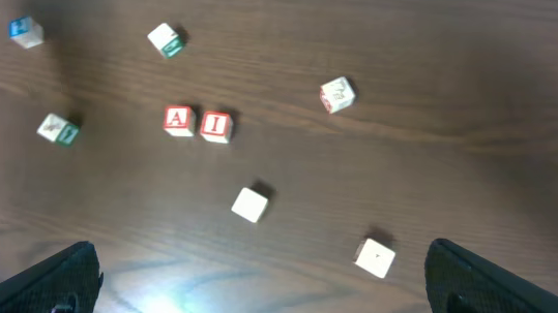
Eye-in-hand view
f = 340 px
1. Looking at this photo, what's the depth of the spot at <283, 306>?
38.4 cm or so.
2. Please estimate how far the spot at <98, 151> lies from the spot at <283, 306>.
Around 30.7 cm, point to point.
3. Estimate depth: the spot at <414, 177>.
Maybe 41.3 cm.
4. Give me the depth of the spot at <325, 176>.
The spot at <325, 176> sits about 41.7 cm away.
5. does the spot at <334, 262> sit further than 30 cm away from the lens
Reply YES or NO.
YES
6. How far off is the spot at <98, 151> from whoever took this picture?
About 43.6 cm.
